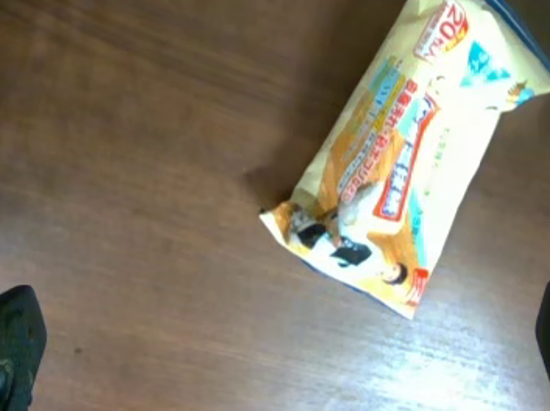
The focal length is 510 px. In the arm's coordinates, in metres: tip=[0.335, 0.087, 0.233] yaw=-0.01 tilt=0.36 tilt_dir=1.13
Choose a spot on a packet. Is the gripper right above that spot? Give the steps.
Packet: at (457, 69)
Going straight down, the gripper lands at: (236, 135)
Error right in the image ≈ 0.133 m
Error up in the image ≈ 0.044 m
Image right, in the arm's axes = (cos(yaw), sin(yaw)) = (cos(-0.01), sin(-0.01)) = (1.000, -0.010)
Image up, in the arm's axes = (-sin(yaw), cos(yaw)) = (0.010, 1.000)
Move = error right * image right + error up * image up = 0.133 * (1.000, -0.010) + 0.044 * (0.010, 1.000) = (0.133, 0.043) m
New position = tip + move = (0.335, 0.087) + (0.133, 0.043) = (0.468, 0.130) m
Distance to move = sqrt(0.133^2 + 0.043^2) = 0.140 m
Lined up (within 0.02 m)? 0.140 >= 0.02, so no
